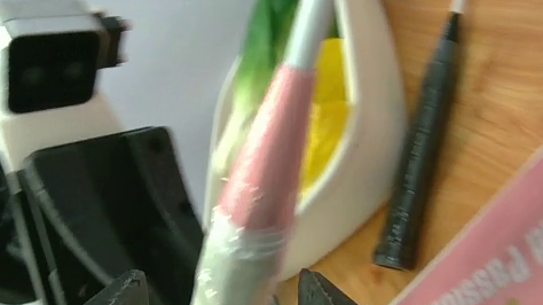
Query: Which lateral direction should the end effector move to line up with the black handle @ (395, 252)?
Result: Right.
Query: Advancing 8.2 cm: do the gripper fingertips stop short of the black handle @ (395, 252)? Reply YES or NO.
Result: YES.
